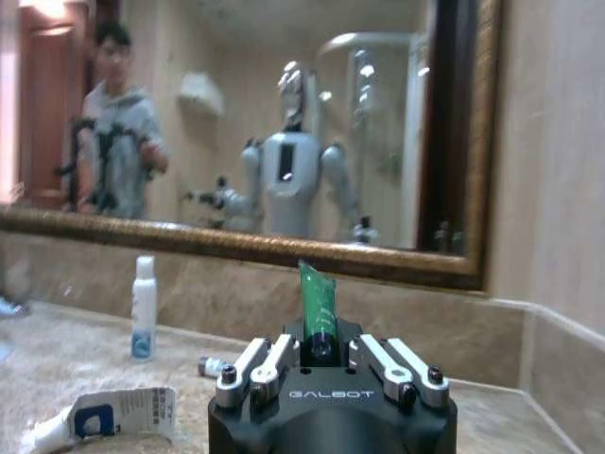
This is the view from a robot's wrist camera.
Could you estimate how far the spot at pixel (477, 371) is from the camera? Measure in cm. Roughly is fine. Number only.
58
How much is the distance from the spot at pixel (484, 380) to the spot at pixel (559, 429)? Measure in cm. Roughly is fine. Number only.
13
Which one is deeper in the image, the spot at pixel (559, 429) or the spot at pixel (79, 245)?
spot at pixel (79, 245)
